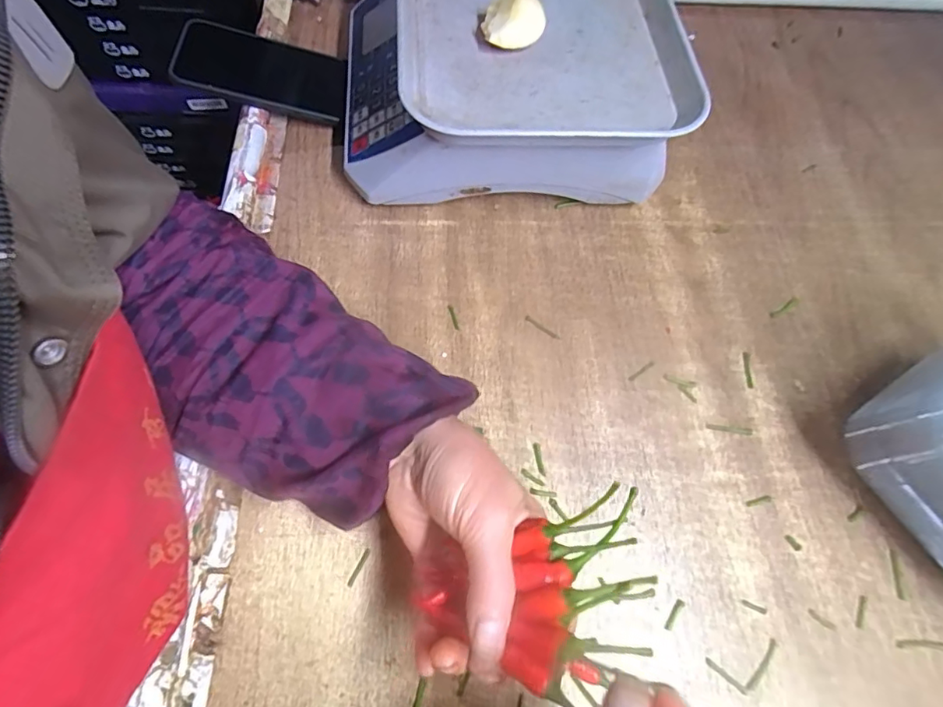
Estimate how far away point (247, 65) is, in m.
0.46
